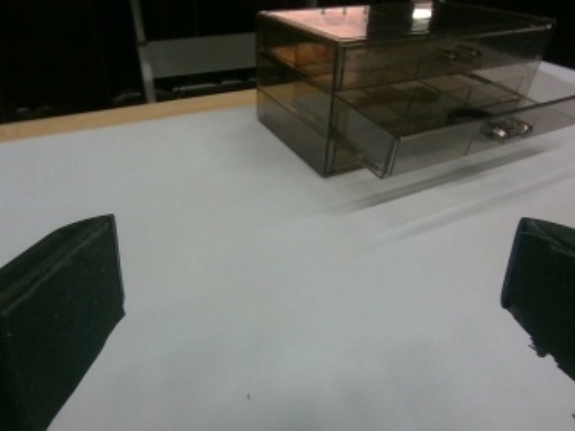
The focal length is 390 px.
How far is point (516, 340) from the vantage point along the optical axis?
208 mm

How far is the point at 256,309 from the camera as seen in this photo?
0.709ft

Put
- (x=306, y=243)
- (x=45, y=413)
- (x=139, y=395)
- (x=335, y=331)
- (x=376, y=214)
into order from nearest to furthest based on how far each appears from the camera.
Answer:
(x=45, y=413) → (x=139, y=395) → (x=335, y=331) → (x=306, y=243) → (x=376, y=214)

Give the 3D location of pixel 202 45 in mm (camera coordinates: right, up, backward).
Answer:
(-416, 824, -1876)

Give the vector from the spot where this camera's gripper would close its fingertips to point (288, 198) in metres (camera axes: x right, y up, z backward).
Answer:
(-0.005, 0.021, -0.188)

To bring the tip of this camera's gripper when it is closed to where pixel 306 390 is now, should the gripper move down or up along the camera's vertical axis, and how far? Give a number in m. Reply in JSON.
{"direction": "down", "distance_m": 0.073}

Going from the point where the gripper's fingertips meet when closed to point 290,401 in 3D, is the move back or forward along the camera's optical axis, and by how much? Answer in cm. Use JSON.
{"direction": "forward", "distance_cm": 6.2}

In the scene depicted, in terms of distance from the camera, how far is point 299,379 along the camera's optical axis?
7.25 inches

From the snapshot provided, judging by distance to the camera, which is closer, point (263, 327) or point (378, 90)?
point (263, 327)

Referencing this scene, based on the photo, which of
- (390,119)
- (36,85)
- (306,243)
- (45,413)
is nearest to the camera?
(45,413)

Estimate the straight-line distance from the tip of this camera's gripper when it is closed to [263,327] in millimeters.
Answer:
109

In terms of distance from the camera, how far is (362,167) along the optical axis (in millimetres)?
338

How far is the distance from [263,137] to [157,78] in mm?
1654

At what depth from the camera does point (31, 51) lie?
1453mm

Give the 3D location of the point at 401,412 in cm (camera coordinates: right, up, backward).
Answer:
(5.1, -8.8, -17.4)

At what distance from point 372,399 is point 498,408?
5.7 centimetres

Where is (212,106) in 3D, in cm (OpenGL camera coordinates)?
(-9.3, 13.5, -48.1)

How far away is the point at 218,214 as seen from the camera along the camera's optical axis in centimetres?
28.2

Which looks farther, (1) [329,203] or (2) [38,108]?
(2) [38,108]

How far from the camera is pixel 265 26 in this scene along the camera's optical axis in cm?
34.4

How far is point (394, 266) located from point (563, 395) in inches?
4.02

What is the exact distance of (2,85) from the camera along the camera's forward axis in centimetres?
147.8

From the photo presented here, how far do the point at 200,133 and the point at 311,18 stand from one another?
0.483 ft

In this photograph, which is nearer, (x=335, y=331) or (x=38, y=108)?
(x=335, y=331)

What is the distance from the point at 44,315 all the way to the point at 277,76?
0.321m

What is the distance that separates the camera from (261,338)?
202mm

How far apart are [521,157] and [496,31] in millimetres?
117
